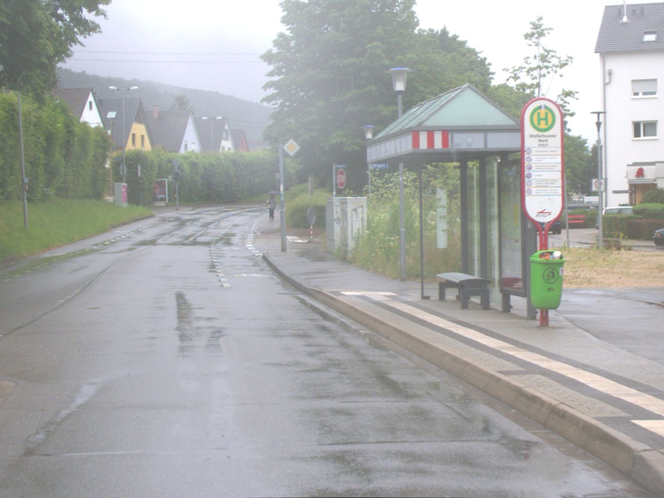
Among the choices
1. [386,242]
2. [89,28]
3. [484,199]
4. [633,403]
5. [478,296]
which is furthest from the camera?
[89,28]

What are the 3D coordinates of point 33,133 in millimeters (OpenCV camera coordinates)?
(-12720, -4882, 60784)

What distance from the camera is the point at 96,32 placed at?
1529 inches

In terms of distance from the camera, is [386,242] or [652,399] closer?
[652,399]

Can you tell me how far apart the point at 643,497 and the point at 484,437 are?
2027 millimetres

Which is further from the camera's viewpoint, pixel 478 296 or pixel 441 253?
pixel 441 253

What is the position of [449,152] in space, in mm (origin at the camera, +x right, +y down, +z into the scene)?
(1548, -1260, 18737)

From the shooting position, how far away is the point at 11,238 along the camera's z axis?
4771 centimetres

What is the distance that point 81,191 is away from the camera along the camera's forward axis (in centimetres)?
7970

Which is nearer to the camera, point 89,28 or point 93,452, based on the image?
point 93,452

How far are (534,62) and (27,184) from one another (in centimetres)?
3705

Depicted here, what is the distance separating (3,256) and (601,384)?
105 feet

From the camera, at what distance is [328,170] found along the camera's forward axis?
2777 inches

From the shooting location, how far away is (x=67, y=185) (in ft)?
238

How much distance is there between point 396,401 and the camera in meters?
11.6

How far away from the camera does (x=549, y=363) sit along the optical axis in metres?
13.4

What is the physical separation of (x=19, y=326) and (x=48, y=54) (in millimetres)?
17295

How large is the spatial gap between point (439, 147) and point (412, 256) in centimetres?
918

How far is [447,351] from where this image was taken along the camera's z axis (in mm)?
14656

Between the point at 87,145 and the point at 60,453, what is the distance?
72113 millimetres

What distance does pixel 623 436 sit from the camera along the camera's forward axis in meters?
9.02

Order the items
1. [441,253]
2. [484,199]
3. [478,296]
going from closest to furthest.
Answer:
1. [478,296]
2. [484,199]
3. [441,253]

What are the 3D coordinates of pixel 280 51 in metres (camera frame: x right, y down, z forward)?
(-2.53, -9.62, 69.80)
